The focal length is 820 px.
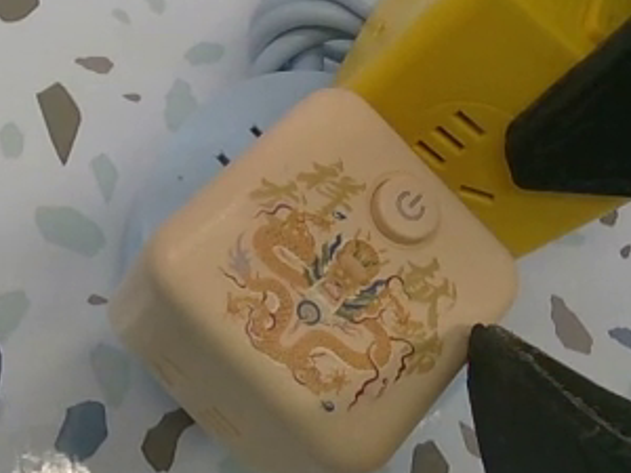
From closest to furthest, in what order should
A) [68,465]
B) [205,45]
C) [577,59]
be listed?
[577,59], [68,465], [205,45]

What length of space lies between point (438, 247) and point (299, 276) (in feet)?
0.09

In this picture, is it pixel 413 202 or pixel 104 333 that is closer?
pixel 413 202

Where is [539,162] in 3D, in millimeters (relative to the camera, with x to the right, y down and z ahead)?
(42, -14, 158)

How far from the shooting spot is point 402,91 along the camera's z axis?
16.7cm

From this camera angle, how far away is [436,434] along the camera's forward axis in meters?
0.24

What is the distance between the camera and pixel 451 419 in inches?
9.58

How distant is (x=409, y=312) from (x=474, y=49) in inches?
2.00

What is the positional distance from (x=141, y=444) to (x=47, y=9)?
0.14 m

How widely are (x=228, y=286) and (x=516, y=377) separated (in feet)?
0.16

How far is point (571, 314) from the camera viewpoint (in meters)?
0.27

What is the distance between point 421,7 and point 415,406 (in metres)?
0.08

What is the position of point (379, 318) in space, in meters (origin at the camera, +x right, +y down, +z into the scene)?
(0.011, 0.014, 0.145)

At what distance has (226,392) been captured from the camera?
14.6 centimetres

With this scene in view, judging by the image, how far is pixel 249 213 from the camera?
0.14 m

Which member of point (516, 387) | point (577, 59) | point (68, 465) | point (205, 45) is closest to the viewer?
point (516, 387)

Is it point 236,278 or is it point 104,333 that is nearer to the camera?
point 236,278

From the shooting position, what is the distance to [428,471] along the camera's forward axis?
234 millimetres

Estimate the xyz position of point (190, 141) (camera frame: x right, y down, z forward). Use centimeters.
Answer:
(-3.2, -2.4, 21.0)

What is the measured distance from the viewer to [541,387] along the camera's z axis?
11.3 centimetres

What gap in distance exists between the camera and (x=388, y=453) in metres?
0.14

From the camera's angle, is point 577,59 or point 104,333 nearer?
point 577,59

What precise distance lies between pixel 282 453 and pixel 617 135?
0.08 m
